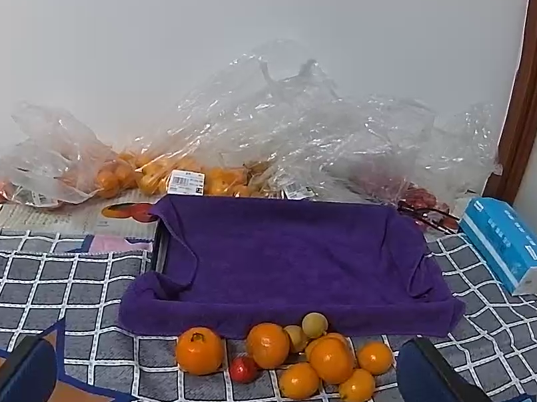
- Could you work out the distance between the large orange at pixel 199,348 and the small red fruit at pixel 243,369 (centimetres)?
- ~4.3 centimetres.
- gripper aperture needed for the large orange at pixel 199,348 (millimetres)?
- ~42 millimetres.
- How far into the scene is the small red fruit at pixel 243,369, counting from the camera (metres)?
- ~0.340 metres.
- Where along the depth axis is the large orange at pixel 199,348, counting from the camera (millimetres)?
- ~338 millimetres.
